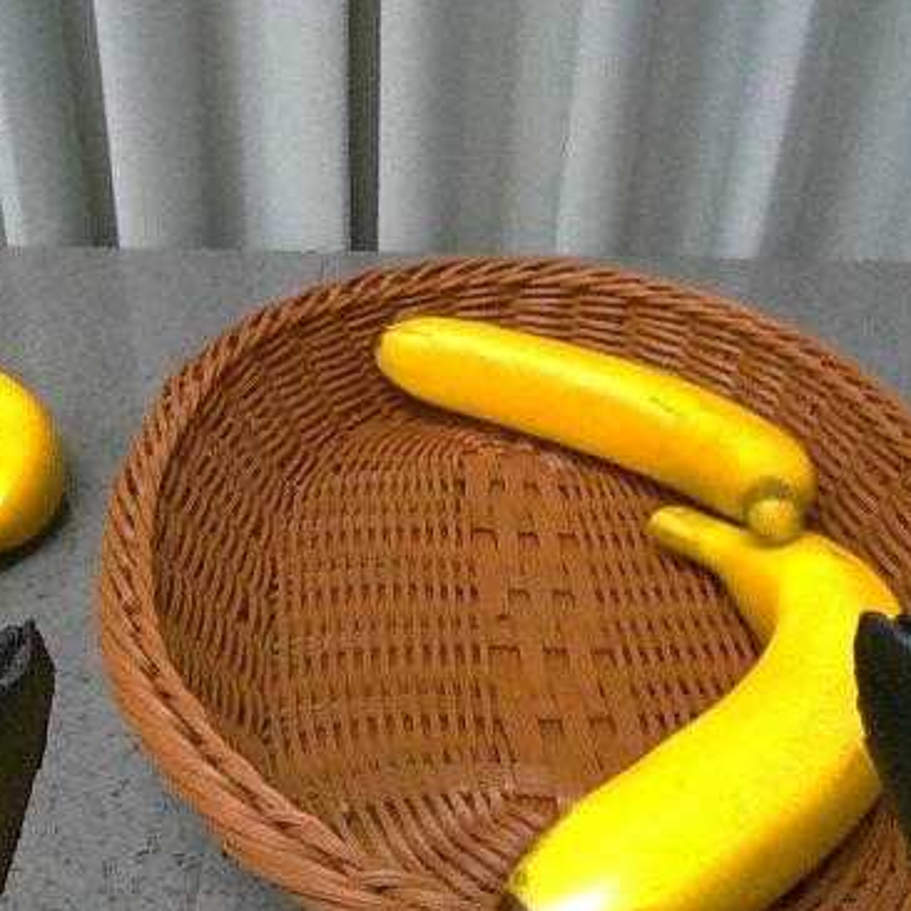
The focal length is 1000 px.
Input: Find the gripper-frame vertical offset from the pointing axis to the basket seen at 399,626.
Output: down by 149mm
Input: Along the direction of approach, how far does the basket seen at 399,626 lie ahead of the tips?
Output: 173mm
